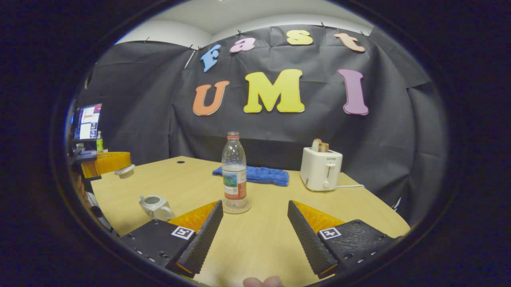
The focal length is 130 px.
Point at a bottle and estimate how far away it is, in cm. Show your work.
Location: (233, 156)
Edge pixels: (222, 170), (246, 169)
Size in the image = sqrt((246 - 222)^2 + (170 - 169)^2) = 24 px
True size: about 6.1 cm
Distance = focal length * true size / size in the image = 130 * 6.1 / 24 = 33.0 cm
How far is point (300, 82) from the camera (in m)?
0.632
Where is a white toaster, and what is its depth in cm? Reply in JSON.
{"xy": [320, 170], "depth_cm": 42.4}
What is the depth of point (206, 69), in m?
0.949
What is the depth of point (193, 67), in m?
1.033
